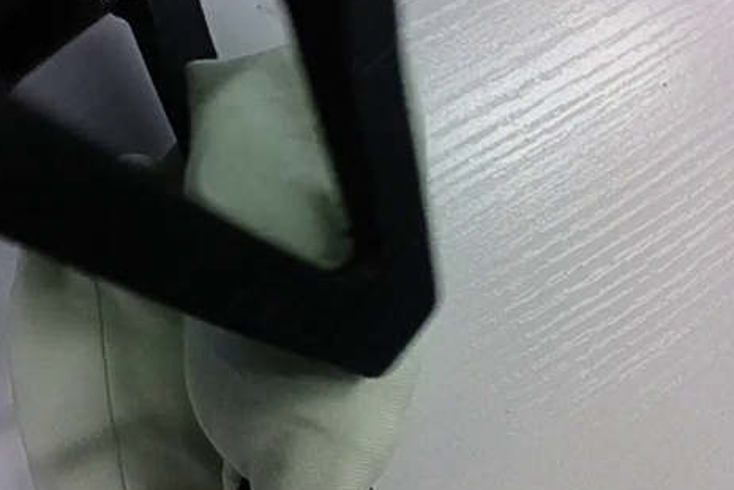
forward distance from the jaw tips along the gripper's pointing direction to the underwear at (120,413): 1.4 cm.
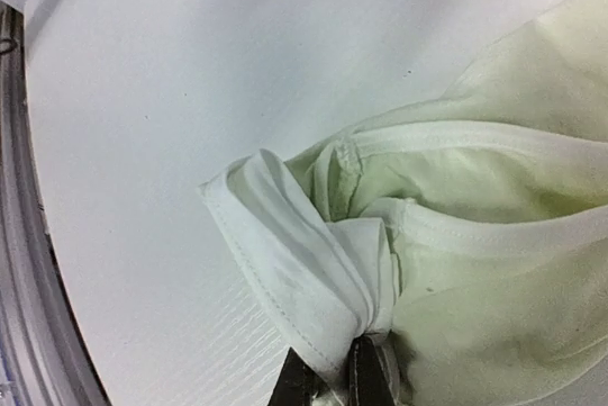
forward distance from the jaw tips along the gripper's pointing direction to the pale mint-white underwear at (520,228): 0.9 cm.
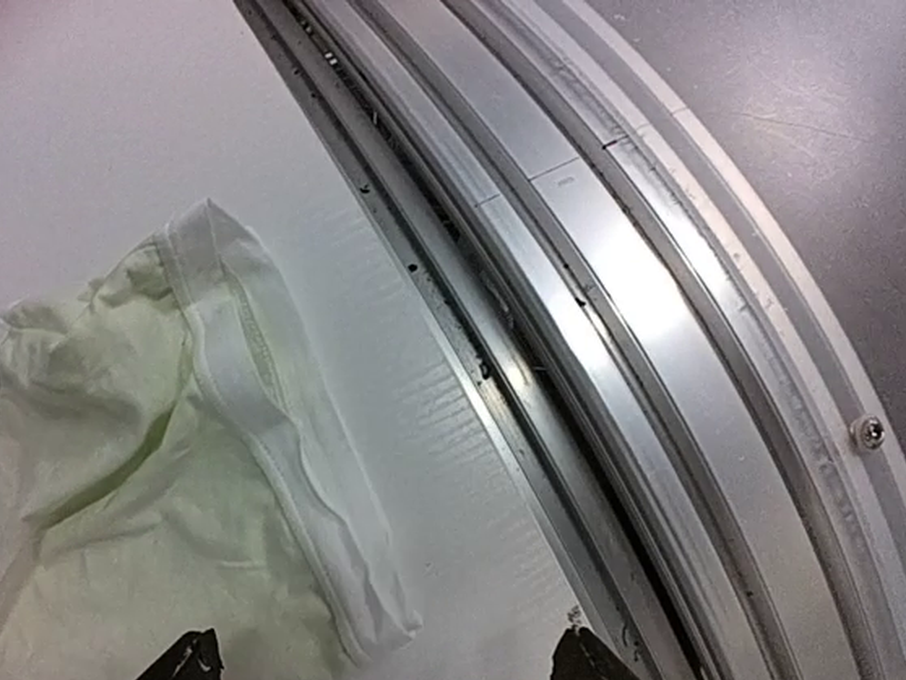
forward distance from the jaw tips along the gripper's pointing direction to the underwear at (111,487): 6.6 cm.
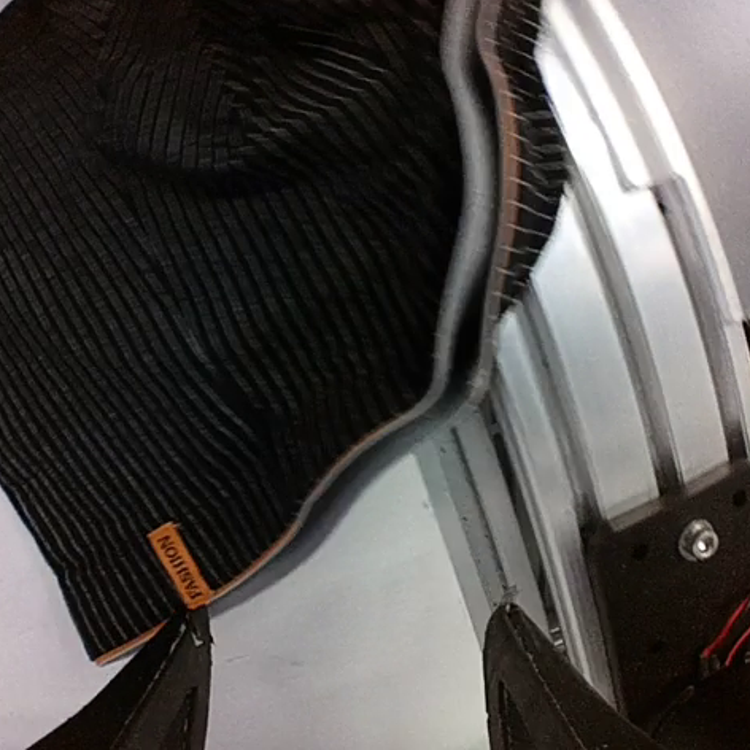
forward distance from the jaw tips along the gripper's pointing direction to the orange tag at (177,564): 5.6 cm.
